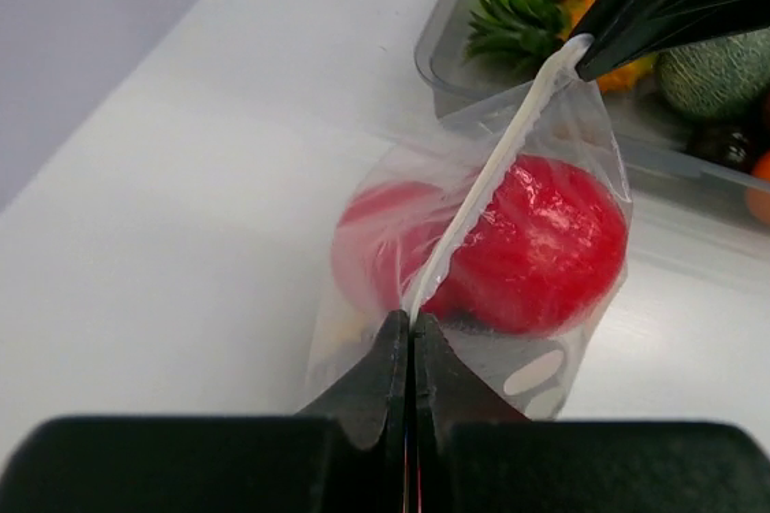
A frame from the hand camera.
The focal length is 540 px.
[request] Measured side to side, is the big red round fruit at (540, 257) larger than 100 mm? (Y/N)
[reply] N
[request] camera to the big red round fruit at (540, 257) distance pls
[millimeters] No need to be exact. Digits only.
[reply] 206
